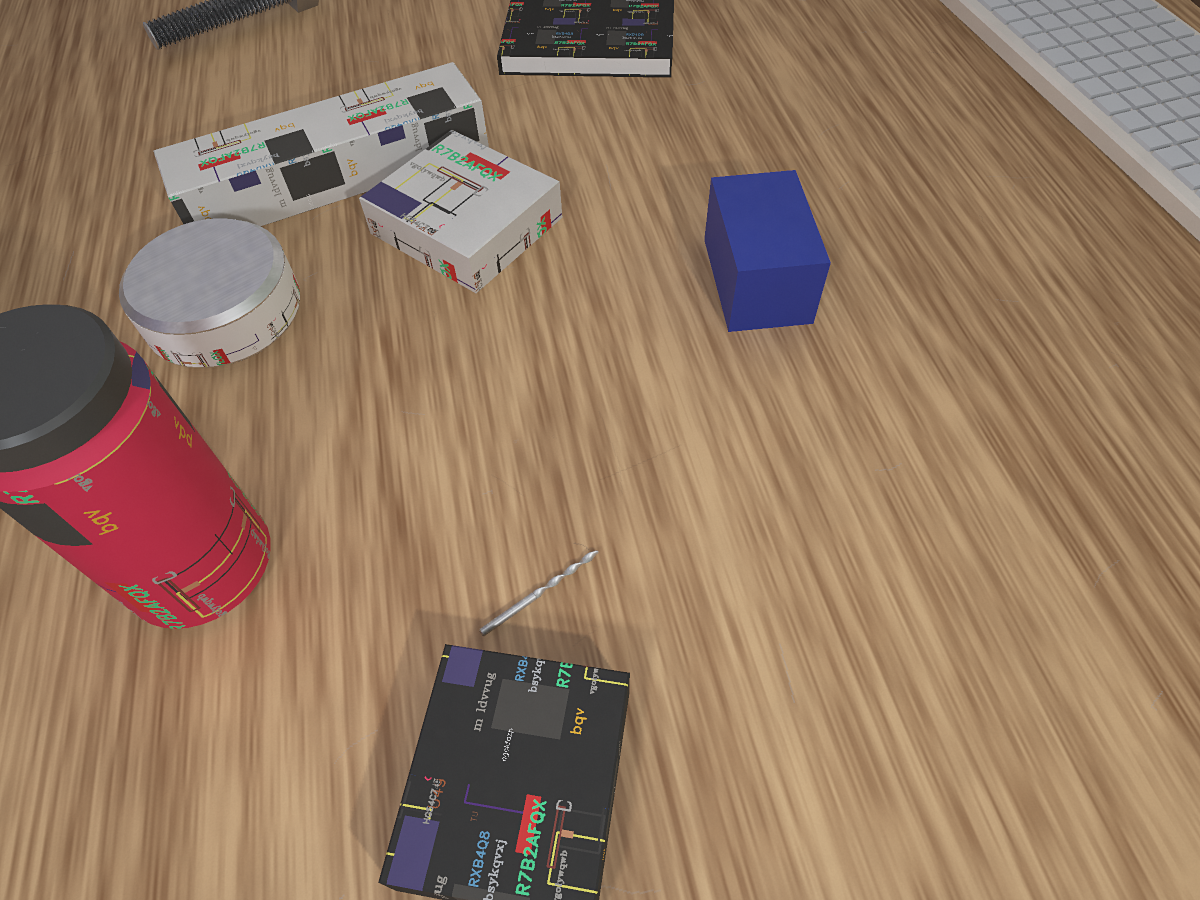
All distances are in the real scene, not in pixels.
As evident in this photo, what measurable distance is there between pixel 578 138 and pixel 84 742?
431 millimetres

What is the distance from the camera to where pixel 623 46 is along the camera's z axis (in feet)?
1.876

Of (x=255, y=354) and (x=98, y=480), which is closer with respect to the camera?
(x=98, y=480)

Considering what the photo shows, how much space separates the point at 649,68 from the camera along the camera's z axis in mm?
572

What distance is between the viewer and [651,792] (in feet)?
1.024

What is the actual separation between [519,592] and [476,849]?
11.0cm

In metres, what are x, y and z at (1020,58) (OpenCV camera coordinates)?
(0.288, -0.268, 0.559)

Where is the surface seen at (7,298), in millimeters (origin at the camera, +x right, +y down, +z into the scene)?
(-340, -87, 468)

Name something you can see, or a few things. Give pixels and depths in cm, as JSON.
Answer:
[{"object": "jar", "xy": [119, 472], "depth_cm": 26.7}]

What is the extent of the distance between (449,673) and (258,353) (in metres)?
0.227

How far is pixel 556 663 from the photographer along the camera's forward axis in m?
0.313

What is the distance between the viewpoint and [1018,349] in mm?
430

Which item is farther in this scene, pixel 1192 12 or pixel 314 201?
pixel 1192 12

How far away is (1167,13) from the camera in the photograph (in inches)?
22.65

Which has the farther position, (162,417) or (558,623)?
(558,623)

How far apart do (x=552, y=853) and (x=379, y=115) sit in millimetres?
420

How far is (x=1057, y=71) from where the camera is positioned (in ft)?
1.786

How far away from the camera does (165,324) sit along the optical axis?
0.407 metres
